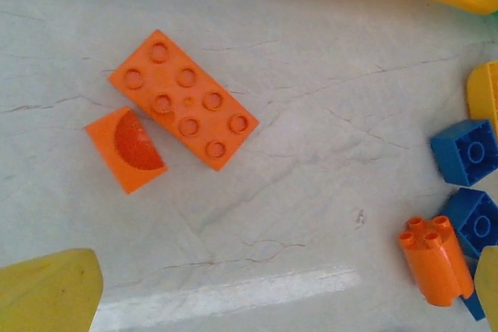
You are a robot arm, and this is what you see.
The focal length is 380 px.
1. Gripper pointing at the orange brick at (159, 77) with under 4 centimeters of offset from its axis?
No
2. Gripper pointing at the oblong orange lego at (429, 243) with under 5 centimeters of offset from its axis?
No
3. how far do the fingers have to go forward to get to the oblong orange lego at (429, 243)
Estimated 3.6 inches.
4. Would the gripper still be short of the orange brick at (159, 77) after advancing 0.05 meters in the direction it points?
Yes
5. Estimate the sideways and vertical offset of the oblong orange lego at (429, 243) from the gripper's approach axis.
It's 3.2 inches to the right and 3.1 inches down in the gripper's frame.
